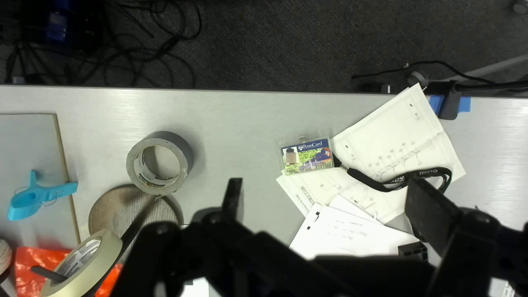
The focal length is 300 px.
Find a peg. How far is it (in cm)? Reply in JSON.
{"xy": [48, 273], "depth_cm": 38.0}
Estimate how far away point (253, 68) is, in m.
1.267
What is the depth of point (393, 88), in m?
1.303
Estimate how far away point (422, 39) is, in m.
1.250
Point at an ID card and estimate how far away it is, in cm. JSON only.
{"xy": [307, 157], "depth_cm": 54.9}
